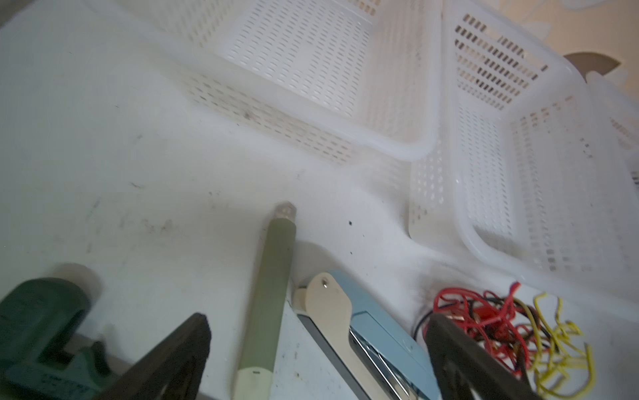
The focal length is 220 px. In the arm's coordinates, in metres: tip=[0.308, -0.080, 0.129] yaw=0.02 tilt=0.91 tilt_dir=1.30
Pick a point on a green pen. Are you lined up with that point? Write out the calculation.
Green pen: pixel (272, 277)
Spot straight below the gripper: (273, 314)
Gap right in the image: about -0.002 m
Gap up in the image: about 0.028 m
Image right, in the arm's axes = (cos(yaw), sin(yaw)) = (cos(0.02), sin(0.02)) = (1.000, 0.020)
Image up, in the arm's axes = (-sin(yaw), cos(yaw)) = (-0.020, 1.000)
Move = gap right * image right + gap up * image up = -0.002 * (1.000, 0.020) + 0.028 * (-0.020, 1.000) = (-0.003, 0.028) m
Goal = tip + move = (0.308, -0.080) + (-0.003, 0.028) = (0.305, -0.052) m
Length of the move = sqrt((-0.003)^2 + 0.028^2) = 0.028 m
Lined up (within 0.02 m)? 0.028 >= 0.02, so no
